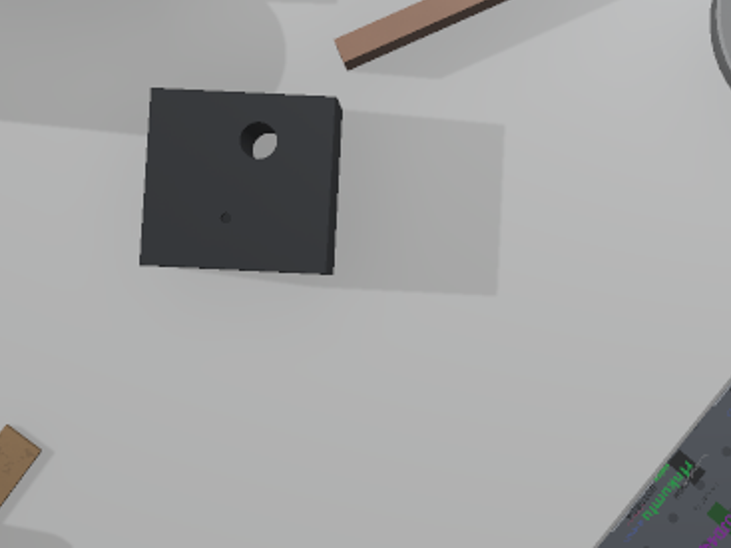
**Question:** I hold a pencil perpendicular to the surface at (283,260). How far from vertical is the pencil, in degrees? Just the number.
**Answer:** 1

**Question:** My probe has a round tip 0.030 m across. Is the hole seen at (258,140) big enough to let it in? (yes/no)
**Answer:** No.

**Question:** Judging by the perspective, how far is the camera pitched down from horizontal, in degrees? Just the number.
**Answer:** 87

